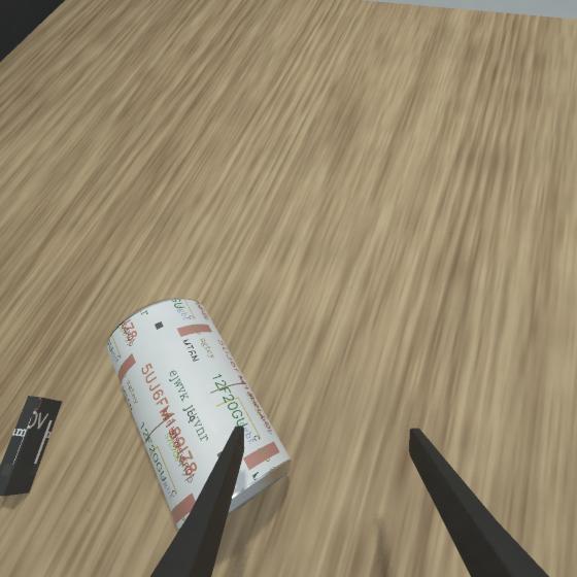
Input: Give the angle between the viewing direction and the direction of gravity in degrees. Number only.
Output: 26
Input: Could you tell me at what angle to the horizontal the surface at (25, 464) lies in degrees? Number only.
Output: 90
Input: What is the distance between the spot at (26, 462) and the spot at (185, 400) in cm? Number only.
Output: 13.8
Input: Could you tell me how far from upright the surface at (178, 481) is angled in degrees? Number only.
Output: 62
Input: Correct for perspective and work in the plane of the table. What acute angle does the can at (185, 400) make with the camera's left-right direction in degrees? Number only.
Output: 58
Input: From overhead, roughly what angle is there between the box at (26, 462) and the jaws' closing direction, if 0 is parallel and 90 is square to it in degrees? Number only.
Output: 84
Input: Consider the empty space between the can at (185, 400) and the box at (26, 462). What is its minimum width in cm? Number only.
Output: 6.0
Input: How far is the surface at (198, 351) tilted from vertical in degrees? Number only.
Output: 51
